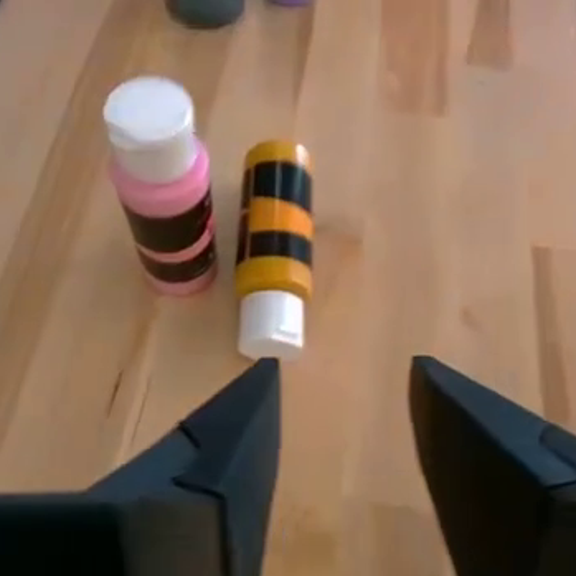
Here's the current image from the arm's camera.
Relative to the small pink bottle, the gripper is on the right.
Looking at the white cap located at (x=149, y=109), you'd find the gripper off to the right in this shot.
